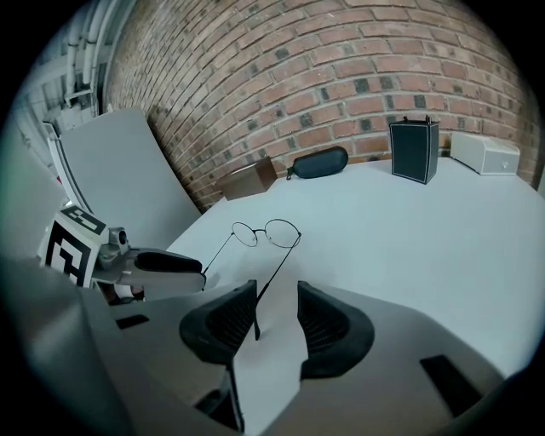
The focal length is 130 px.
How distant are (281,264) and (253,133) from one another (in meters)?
0.469

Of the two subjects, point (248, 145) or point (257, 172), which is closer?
point (257, 172)

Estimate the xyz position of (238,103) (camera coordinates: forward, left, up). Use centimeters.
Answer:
(36.5, 13.0, 42.0)

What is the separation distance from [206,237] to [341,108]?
0.552 meters

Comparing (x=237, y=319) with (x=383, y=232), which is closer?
(x=237, y=319)

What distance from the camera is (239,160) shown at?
1.722ft

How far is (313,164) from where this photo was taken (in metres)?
0.341

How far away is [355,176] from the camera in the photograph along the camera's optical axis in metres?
0.292

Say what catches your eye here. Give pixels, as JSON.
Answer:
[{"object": "glasses", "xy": [266, 232]}]

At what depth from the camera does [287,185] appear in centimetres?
41.1

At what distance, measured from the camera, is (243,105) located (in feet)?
1.197

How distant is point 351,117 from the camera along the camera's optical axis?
29.1 centimetres

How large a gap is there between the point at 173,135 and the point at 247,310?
899mm

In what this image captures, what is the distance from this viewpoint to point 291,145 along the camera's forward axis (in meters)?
0.414

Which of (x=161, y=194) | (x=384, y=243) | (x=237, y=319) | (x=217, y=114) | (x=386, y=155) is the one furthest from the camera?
(x=161, y=194)

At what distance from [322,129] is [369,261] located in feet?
1.312

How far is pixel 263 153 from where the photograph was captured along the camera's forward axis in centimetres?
47.0

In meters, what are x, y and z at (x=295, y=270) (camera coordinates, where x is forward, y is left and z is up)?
(0.166, -0.028, -0.069)
